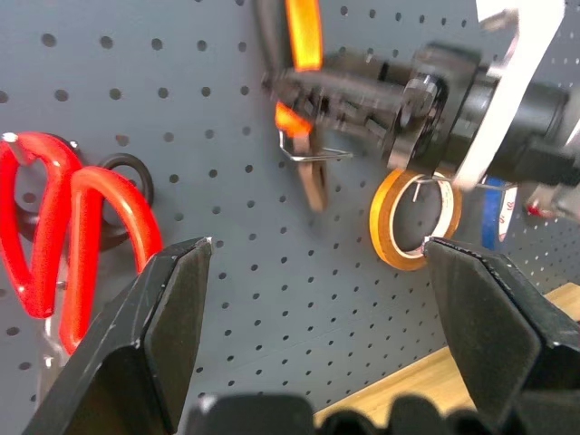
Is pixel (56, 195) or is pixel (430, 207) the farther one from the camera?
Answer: Pixel (430, 207)
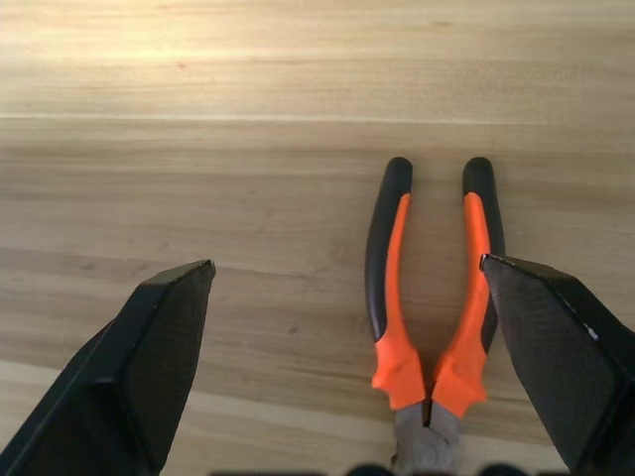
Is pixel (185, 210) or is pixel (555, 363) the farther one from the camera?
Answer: Pixel (185, 210)
